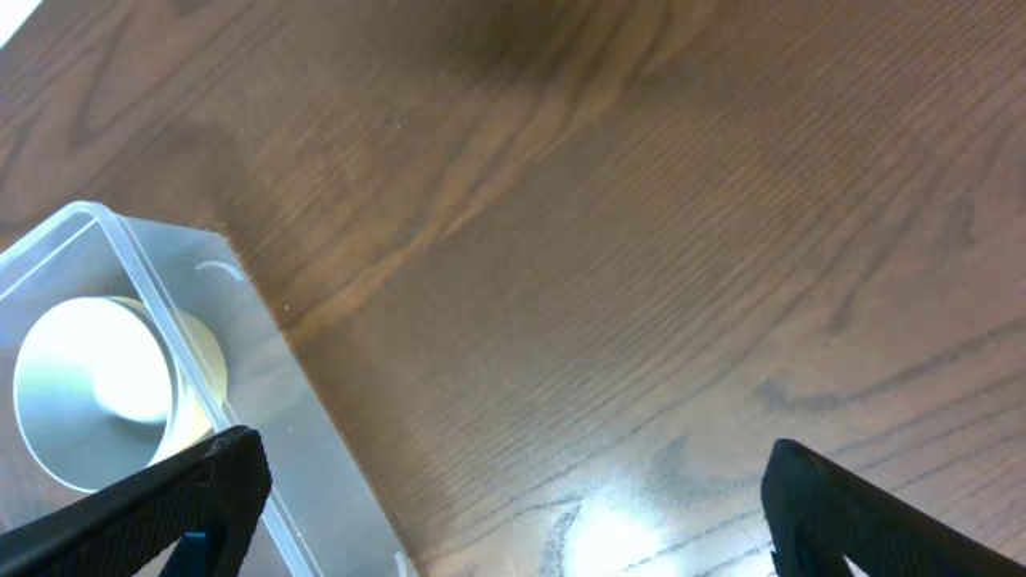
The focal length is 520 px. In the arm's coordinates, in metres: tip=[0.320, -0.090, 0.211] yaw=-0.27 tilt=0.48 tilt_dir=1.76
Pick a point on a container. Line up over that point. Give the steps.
Container: at (98, 254)
Going straight down, the gripper lands at: (592, 343)
Error right in the picture ≈ -0.293 m
Error up in the picture ≈ 0.051 m
Picture right, in the arm's axes = (cos(yaw), sin(yaw)) = (cos(-0.27), sin(-0.27)) = (0.964, -0.267)
Picture up, in the arm's axes = (-sin(yaw), cos(yaw)) = (0.267, 0.964)
Move = error right × picture right + error up × picture up = -0.293 × (0.964, -0.267) + 0.051 × (0.267, 0.964) = (-0.269, 0.127) m
Goal = tip + move = (0.320, -0.090) + (-0.269, 0.127) = (0.051, 0.037) m
Length of the move = √((-0.269)² + 0.127²) = 0.297 m
Lined up before the move (within 0.02 m)? 0.297 ≥ 0.02, so no
